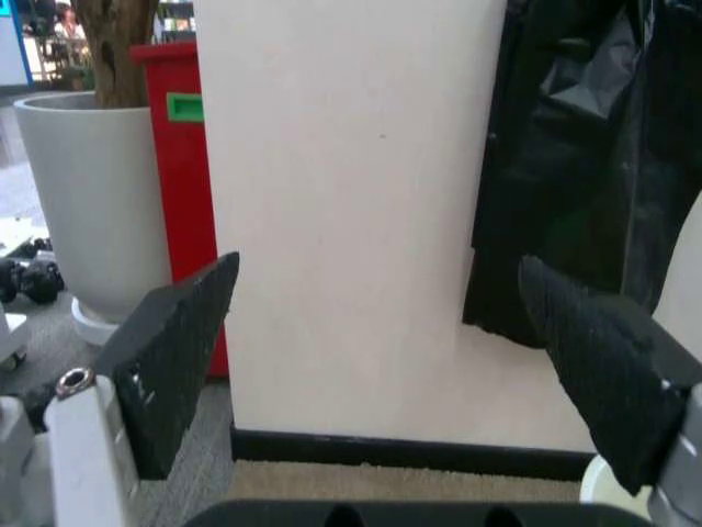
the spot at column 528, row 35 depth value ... 44.7 cm
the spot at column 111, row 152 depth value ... 75.9 cm
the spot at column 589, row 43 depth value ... 43.6 cm
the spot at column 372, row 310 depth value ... 62.4 cm
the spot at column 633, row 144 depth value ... 45.8 cm
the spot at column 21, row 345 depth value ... 98.3 cm
